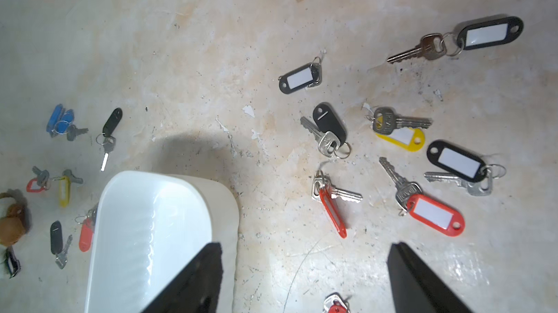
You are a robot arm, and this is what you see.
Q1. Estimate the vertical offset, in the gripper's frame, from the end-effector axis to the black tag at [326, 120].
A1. The gripper should go 2.3 cm down.

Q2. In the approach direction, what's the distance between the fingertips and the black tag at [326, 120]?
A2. Around 16.7 cm to go.

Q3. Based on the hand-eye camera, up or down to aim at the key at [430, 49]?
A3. I'd say up.

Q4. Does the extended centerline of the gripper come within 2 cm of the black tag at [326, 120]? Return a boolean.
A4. false

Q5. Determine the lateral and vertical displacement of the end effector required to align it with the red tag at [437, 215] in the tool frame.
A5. It's 12.5 cm right and 7.7 cm down in the gripper's frame.

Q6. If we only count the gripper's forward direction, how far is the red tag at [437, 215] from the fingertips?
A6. The red tag at [437, 215]: 9.3 cm.

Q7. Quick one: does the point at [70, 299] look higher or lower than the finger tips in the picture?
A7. In the picture, the point at [70, 299] appears lower than the finger tips.

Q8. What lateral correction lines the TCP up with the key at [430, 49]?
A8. Probably 12.7 cm right.

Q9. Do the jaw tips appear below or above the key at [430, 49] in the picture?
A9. The jaw tips appear below the key at [430, 49] in the picture.

